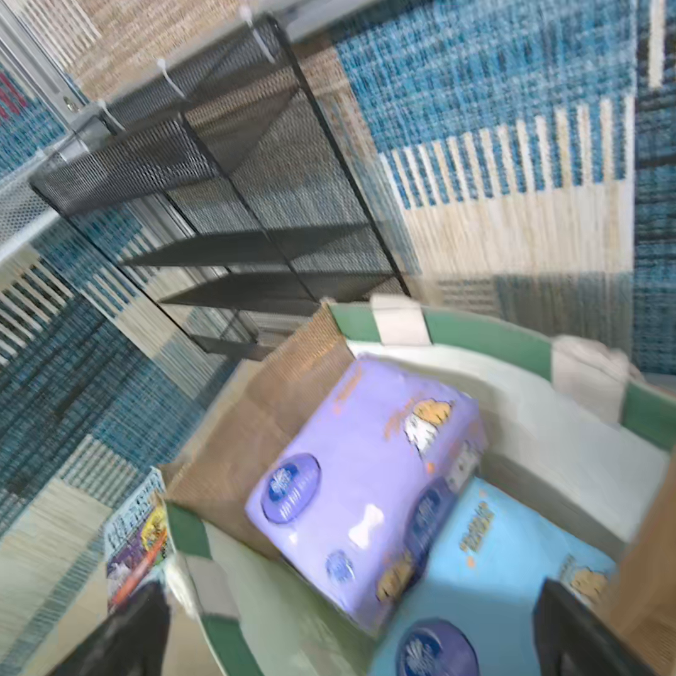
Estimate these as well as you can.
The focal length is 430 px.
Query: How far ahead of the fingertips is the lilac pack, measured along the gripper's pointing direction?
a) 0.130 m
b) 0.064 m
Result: a
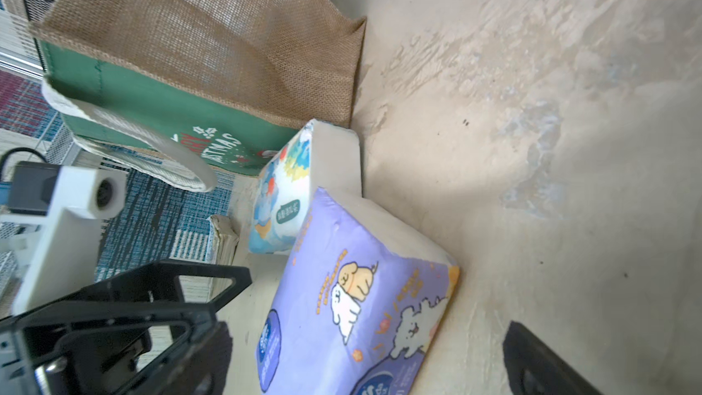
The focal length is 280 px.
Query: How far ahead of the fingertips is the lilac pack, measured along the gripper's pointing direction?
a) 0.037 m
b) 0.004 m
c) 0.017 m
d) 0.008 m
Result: a
